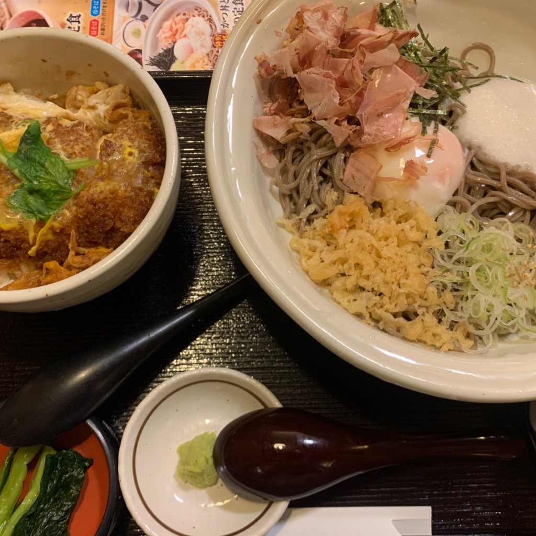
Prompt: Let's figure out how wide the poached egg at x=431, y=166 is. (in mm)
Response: Approximately 53 millimeters.

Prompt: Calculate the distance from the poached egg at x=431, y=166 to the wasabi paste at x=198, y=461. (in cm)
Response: 19.9 centimeters

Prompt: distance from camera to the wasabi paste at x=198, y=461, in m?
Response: I'd estimate 0.293 meters.

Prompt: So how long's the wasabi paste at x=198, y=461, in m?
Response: Somewhere around 0.028 meters.

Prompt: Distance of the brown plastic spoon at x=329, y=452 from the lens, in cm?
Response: 28.7 centimeters, roughly.

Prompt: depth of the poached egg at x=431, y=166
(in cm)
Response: It's about 30.7 centimeters away.

